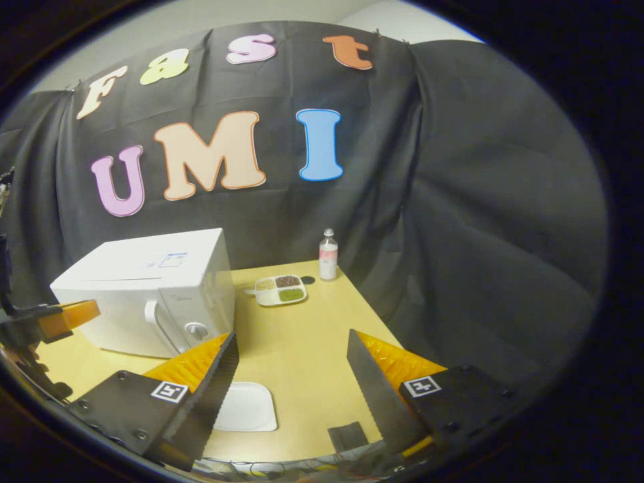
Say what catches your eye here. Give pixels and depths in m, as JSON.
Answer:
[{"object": "small bottle", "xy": [327, 255], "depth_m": 0.679}, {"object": "white square plate", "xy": [249, 407], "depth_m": 0.257}, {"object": "food tray", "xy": [280, 290], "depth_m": 0.627}, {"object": "microwave", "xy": [147, 295], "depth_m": 0.261}]

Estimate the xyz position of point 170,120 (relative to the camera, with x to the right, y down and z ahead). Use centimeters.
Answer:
(-48.7, -48.3, 47.6)

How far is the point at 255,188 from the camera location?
0.68 metres

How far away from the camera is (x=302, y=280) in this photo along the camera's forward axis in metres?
0.71

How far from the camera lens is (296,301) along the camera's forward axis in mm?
590

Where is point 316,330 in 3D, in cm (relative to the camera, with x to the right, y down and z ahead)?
(-0.8, 24.6, 48.3)

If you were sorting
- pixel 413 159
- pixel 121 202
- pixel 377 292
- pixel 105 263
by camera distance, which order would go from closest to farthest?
pixel 105 263, pixel 121 202, pixel 413 159, pixel 377 292

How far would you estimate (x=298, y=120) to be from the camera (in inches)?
24.41

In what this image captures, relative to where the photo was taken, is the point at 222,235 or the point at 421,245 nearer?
the point at 222,235

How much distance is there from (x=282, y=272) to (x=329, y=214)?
0.983ft

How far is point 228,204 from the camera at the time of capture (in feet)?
2.18

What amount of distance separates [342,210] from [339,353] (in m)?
0.56

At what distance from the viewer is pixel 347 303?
58.8 cm

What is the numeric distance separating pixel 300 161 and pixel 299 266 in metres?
0.44

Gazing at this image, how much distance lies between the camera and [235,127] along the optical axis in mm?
569

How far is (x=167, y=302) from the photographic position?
0.902ft

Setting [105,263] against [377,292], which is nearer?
[105,263]

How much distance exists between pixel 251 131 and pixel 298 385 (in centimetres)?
79.9
